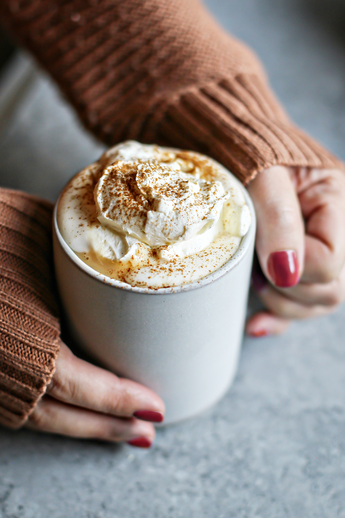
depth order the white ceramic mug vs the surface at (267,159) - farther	the surface at (267,159)
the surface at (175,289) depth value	28.7cm
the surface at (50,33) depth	44.4cm
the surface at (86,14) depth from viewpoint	43.6cm
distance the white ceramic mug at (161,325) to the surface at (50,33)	23.7cm
